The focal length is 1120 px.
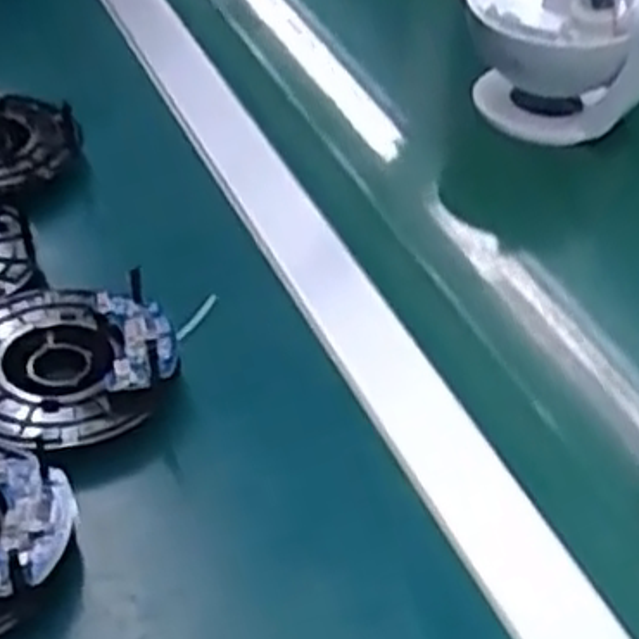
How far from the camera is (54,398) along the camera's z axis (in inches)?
19.03

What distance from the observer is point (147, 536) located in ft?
1.464

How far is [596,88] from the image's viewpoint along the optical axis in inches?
26.91

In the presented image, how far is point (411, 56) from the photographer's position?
1.378 metres

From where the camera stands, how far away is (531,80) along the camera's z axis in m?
0.703

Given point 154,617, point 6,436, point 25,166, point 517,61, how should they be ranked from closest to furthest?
point 154,617 → point 6,436 → point 25,166 → point 517,61

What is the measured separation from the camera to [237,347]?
20.67 inches

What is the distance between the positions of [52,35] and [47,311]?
15.20 inches

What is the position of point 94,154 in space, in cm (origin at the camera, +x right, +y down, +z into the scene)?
(-12.6, -9.1, 64.2)

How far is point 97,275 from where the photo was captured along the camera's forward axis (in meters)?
0.547

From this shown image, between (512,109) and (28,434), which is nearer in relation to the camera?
(28,434)

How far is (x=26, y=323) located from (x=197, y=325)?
0.080 m

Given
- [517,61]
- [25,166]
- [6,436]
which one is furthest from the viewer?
[517,61]

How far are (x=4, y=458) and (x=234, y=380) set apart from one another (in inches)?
4.34

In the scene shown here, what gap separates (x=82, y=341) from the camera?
514 millimetres

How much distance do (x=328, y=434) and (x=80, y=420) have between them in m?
0.105

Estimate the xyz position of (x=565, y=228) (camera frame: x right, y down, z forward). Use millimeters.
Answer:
(161, -58, 736)

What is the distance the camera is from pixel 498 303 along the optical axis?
1.902ft

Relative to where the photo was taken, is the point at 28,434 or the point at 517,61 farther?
the point at 517,61

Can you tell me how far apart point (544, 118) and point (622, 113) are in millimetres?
49

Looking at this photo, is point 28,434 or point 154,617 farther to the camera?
point 28,434

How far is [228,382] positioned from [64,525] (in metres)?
0.113

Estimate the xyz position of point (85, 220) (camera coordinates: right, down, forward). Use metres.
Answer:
(-0.124, -0.052, 0.607)
